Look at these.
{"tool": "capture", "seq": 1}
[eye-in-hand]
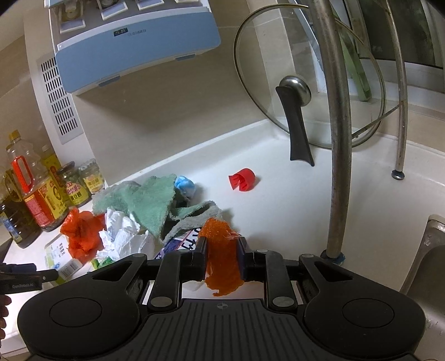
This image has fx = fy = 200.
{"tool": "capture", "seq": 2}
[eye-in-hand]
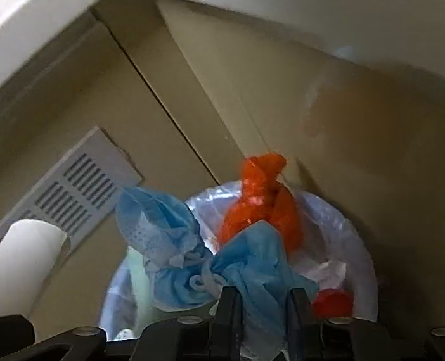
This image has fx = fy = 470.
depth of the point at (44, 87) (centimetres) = 37.6
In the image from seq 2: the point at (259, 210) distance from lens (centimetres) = 36.0
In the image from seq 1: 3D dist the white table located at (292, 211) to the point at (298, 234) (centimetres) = 4.8
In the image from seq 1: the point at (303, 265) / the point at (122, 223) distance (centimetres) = 24.5
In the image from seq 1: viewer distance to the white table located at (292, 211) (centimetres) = 28.9
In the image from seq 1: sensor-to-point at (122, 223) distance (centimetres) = 25.7
